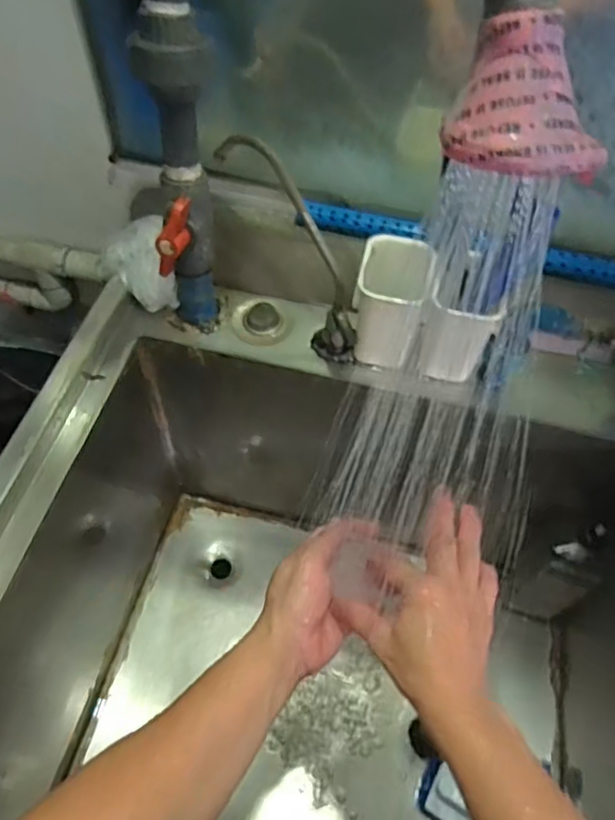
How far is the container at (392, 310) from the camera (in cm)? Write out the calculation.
Opposite edges: (405, 237), (373, 367)
Real span ≈ 13.8 cm
Apparent span = √((405 − 373)² + (367 − 237)²) = 134 px
Focal length ≈ 620 px
Depth = focal length × real span / apparent span = 620 × 13.8 / 134 = 63.9 cm
